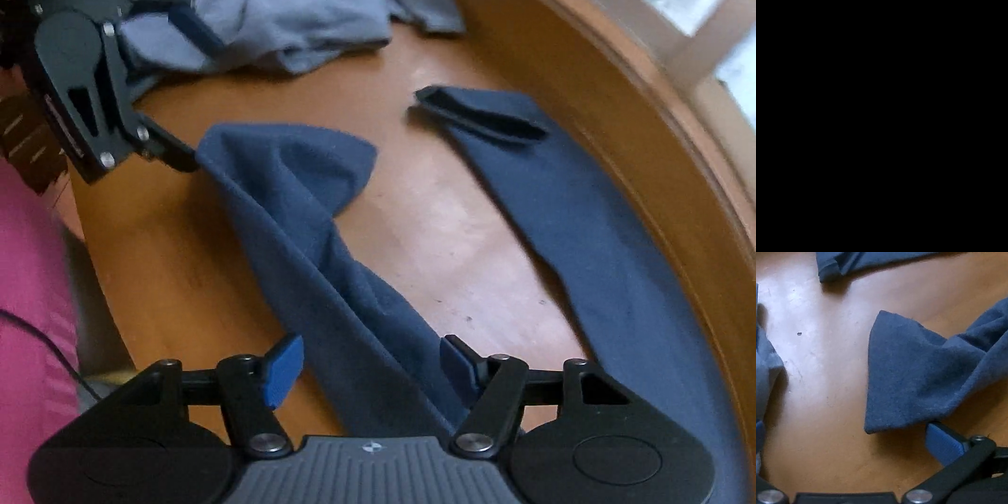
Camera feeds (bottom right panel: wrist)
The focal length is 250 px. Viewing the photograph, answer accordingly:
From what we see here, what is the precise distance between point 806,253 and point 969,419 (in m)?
0.25

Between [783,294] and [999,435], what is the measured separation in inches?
9.56

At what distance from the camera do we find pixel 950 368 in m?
0.17

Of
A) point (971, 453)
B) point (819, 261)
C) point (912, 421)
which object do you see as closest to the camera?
point (971, 453)

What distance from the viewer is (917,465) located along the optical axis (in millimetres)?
175

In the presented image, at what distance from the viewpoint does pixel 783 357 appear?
0.658 ft

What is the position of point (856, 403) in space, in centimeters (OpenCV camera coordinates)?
(-1.9, 1.9, 19.1)

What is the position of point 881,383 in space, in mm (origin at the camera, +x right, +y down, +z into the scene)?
(-1, 4, 172)

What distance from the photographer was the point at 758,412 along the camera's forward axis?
0.16 meters

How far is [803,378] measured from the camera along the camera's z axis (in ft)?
0.64

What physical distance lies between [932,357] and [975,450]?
0.09 metres

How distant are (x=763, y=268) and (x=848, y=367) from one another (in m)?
0.17

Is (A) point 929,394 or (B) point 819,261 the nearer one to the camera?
(A) point 929,394

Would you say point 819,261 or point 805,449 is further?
point 819,261

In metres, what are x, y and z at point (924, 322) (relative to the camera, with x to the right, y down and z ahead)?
(0.041, -0.052, 0.234)

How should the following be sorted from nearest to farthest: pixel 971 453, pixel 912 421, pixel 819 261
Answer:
pixel 971 453
pixel 912 421
pixel 819 261

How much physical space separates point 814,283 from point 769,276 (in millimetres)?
55

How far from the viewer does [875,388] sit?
0.17m

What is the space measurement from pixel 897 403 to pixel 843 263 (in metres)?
0.16

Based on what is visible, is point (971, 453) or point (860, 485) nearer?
point (971, 453)

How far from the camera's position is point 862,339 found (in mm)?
218

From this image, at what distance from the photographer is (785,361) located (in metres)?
0.20

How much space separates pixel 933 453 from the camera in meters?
0.13
